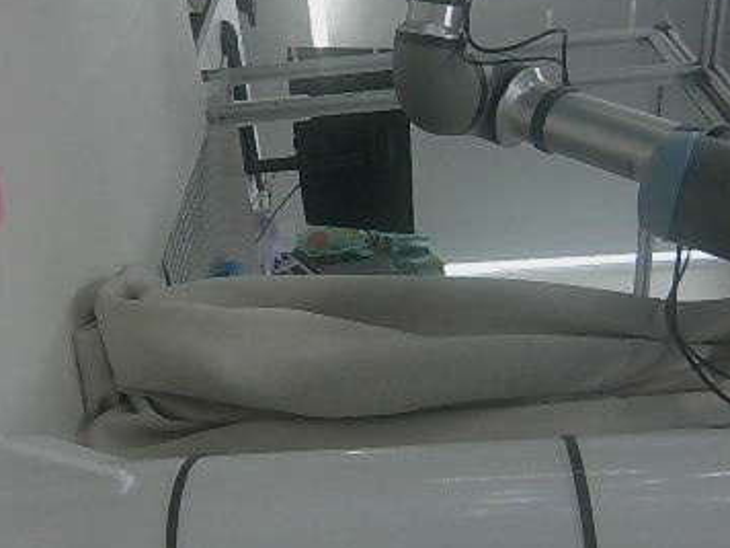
> For this image, is the camera closer to the spot at pixel (460, 97) or not, when compared with the spot at pixel (216, 103)? (yes/no)
yes
> Between the spot at pixel (452, 74) and the spot at pixel (5, 448), which is further from where the shot was taken? Use a full sentence.
Ranking the spot at pixel (5, 448) and the spot at pixel (452, 74) by depth, the farther comes out as the spot at pixel (452, 74).
> How far is the spot at pixel (216, 103) away from the spot at pixel (165, 290)? Use a full sentence.
The distance of the spot at pixel (216, 103) from the spot at pixel (165, 290) is about 0.91 m.
